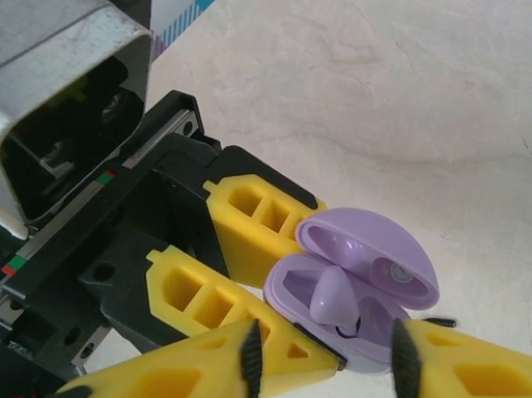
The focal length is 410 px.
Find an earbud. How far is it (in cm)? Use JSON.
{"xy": [335, 299], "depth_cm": 12.1}
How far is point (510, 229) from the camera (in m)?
0.343
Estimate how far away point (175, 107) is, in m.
0.158
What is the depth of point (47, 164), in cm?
9.8
